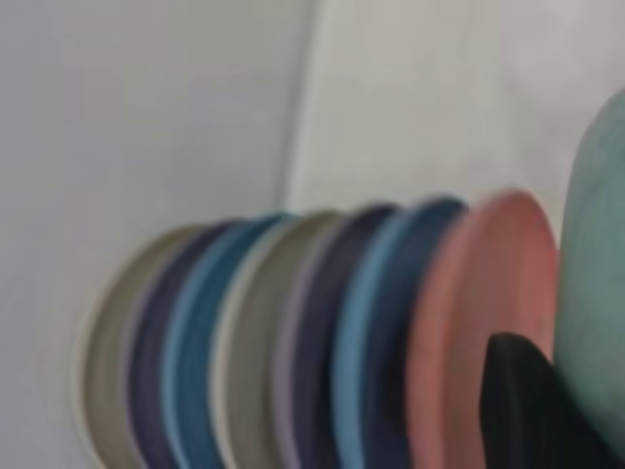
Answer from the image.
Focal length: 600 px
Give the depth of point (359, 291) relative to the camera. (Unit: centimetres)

29.2 centimetres

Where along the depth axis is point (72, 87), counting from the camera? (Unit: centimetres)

52.0 centimetres

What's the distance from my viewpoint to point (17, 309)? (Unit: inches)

20.0 inches

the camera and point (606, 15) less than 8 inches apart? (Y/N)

N

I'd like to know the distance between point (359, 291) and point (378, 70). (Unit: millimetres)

341 millimetres

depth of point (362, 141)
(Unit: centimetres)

55.9 centimetres

